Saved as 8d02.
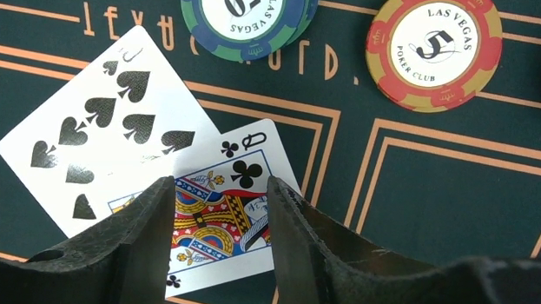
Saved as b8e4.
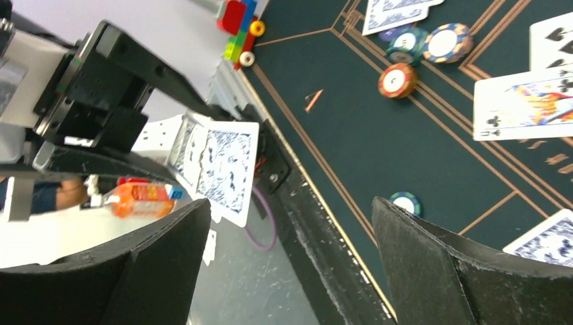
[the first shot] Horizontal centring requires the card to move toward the right.
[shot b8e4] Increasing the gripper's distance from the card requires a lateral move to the left.
